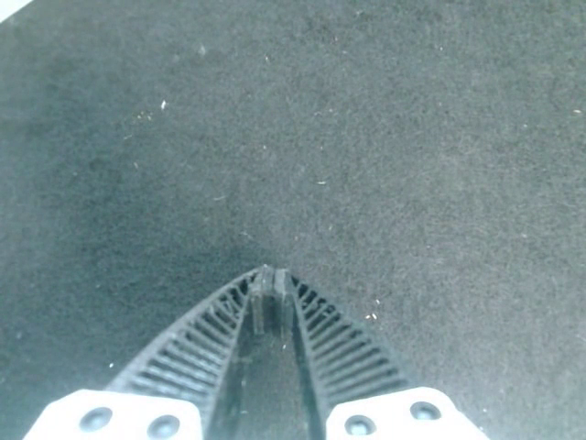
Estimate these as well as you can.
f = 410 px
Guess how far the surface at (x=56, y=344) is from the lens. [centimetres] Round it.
15 centimetres
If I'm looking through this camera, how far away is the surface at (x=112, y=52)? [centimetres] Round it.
17 centimetres
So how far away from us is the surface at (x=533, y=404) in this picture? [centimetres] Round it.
14 centimetres
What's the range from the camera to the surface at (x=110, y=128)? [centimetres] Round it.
16 centimetres
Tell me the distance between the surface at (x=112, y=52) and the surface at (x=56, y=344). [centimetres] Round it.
11 centimetres
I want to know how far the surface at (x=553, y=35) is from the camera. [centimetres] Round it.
16 centimetres
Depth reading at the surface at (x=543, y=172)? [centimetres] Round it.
15 centimetres
